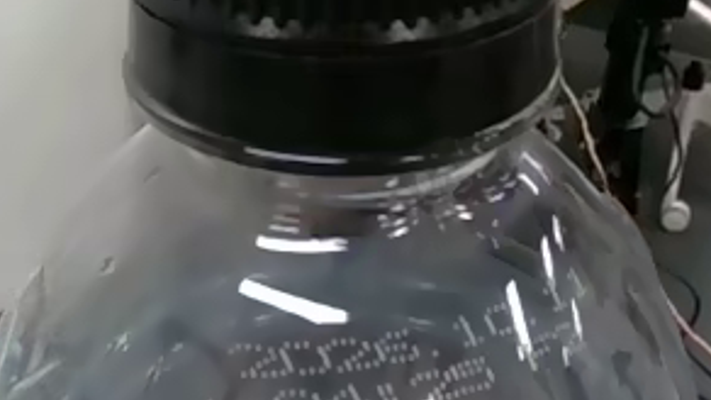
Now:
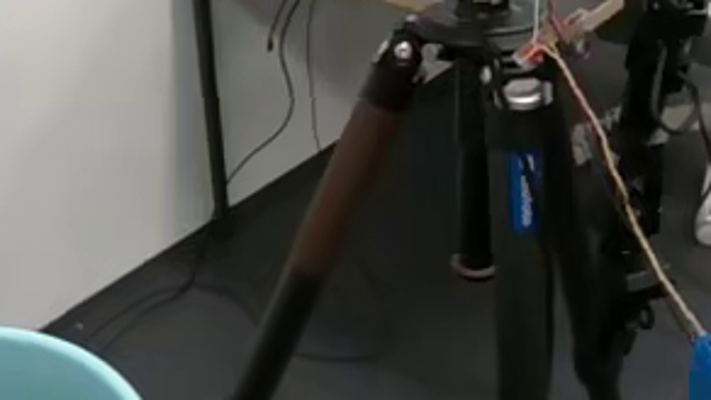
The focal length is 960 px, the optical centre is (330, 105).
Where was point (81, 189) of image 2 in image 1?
[40, 171]
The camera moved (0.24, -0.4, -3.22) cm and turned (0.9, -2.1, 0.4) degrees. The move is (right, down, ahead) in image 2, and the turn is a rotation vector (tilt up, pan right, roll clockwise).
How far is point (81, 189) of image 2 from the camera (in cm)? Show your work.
In image 1: (40, 171)
Lens distortion: small
With the camera's turn undone = (40, 171) rotated by (-0.9, 2.1, -0.4) degrees = (78, 187)
Disparity in x = 78 - 81 = -3 px, too small to triangulate
Estimated depth ≈ 183.6 cm
